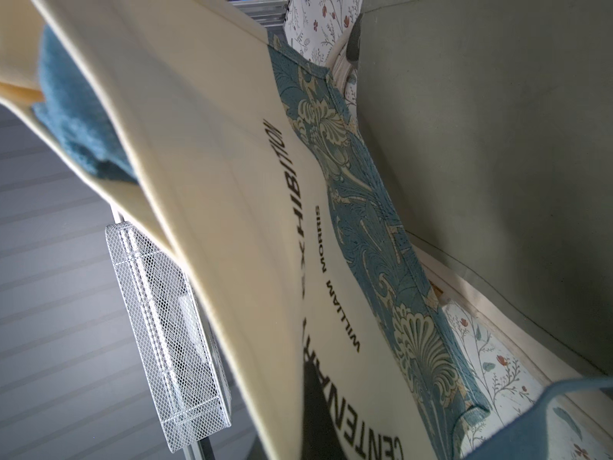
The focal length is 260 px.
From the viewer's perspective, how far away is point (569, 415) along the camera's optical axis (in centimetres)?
27.1

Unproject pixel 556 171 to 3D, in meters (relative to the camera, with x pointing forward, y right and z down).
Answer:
(0.180, 0.166, -0.036)

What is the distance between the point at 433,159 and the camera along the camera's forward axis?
0.259m

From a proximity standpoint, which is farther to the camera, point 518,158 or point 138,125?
point 518,158

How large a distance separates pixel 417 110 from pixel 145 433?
0.714 meters

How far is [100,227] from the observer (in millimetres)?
509

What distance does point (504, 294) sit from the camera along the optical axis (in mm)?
246

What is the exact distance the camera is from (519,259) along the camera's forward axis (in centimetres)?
22.2

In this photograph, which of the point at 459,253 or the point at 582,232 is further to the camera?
the point at 459,253

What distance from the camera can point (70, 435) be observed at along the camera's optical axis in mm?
474

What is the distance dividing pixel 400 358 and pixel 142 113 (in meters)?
0.158

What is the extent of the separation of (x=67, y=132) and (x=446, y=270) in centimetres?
33.7

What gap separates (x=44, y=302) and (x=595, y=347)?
762mm

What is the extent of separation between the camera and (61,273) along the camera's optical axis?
48.2cm

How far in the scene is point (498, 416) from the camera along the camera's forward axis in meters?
0.352

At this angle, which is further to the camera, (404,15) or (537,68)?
(404,15)

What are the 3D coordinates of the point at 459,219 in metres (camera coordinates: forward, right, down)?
(0.259, 0.148, -0.010)
